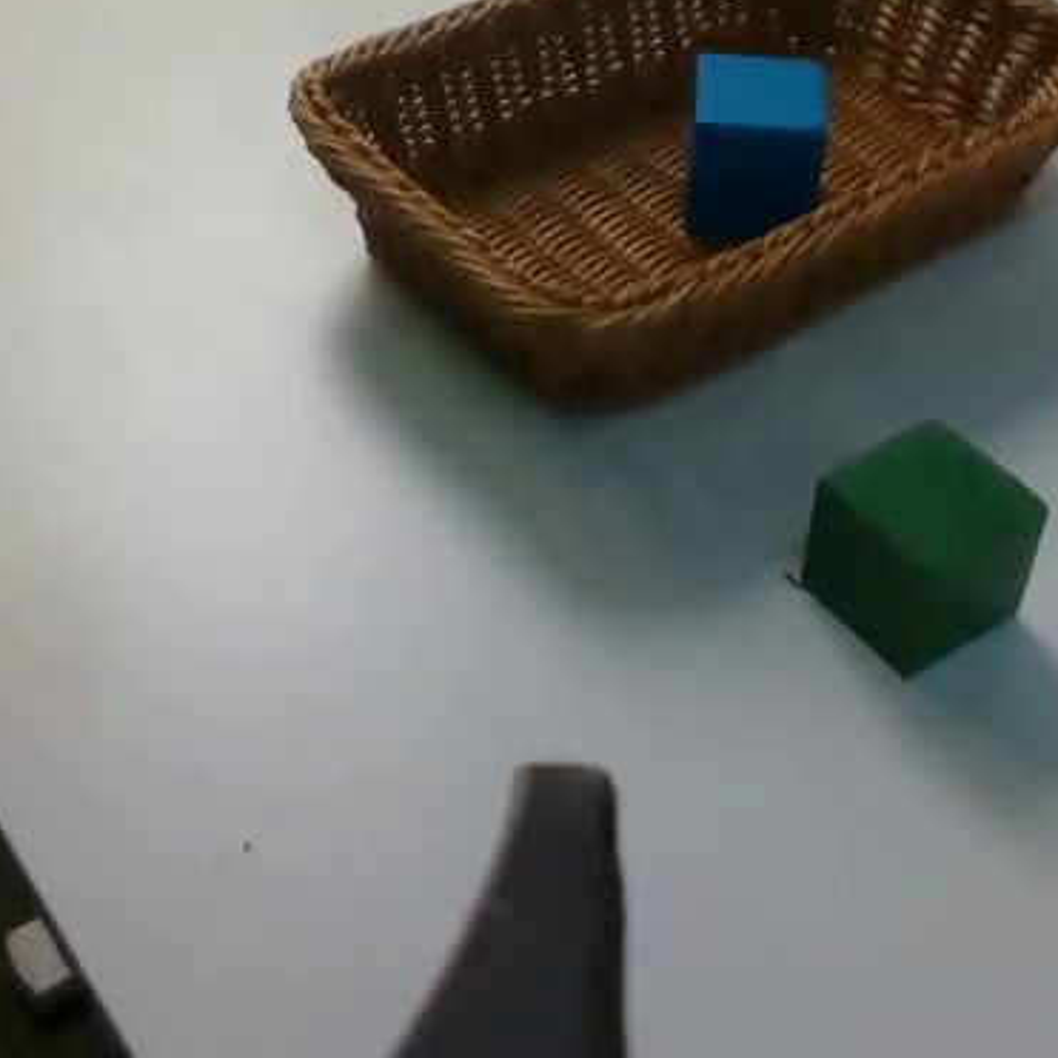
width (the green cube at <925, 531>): 2.9 inches
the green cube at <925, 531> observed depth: 20.4 inches
